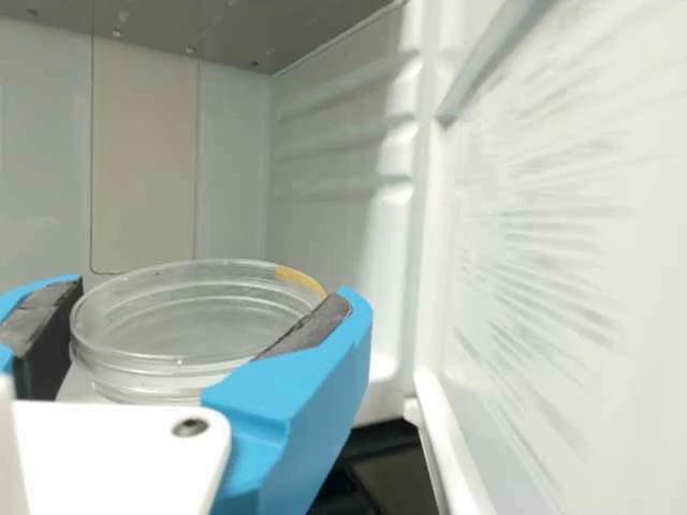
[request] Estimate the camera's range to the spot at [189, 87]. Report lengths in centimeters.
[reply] 48.4 cm
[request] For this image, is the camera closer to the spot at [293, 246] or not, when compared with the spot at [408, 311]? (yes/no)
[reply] no
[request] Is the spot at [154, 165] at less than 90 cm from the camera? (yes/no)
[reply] yes
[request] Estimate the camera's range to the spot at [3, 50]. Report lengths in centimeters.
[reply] 40.1 cm
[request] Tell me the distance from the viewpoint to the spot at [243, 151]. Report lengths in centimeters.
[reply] 52.4 cm
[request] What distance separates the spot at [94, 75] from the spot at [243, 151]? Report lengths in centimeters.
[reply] 15.2 cm
